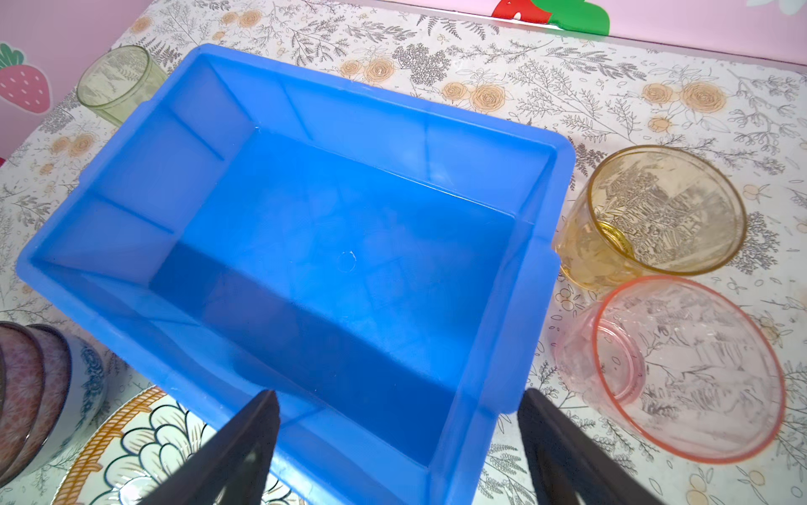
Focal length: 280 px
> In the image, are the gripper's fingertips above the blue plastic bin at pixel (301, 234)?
No.
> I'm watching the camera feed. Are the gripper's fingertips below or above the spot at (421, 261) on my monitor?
The gripper's fingertips appear below the spot at (421, 261) in the image.
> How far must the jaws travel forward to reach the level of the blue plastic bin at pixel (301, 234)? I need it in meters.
Estimated 0.213 m.
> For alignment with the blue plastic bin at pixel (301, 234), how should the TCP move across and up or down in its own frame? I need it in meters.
Move 0.100 m to the left and 0.037 m down.
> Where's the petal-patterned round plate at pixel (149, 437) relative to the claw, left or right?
Going by the photo, left.
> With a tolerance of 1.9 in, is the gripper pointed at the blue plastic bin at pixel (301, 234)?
no
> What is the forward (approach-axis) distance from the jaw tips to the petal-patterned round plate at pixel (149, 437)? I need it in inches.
Roughly 3.3 in.
